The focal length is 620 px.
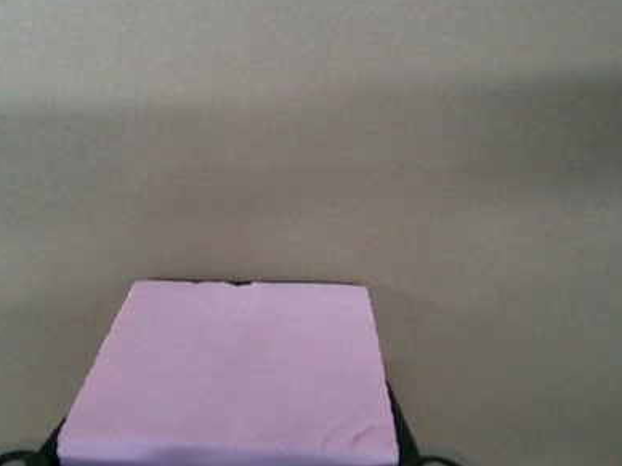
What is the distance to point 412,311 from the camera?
0.173 m

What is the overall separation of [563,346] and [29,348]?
14.9cm

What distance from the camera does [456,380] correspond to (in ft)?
0.594

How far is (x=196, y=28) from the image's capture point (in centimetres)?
14.3

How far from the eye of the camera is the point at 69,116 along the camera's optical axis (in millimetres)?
149

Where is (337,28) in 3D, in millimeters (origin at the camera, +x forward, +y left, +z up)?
(145, -6, 49)

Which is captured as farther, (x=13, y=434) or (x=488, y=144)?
(x=13, y=434)

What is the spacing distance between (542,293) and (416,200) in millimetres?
45

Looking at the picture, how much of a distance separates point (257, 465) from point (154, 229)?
0.070m

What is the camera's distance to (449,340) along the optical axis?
0.176 metres

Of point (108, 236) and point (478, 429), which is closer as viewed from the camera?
point (108, 236)

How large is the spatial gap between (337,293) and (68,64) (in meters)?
0.088

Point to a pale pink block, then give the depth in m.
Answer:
(231, 417), 0.119 m

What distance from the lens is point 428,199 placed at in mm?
161

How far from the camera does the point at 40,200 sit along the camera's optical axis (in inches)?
6.14

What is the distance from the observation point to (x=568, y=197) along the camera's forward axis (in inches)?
6.41

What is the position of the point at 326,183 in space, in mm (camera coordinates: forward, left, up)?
(158, -4, 13)

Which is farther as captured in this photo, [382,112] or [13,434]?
[13,434]
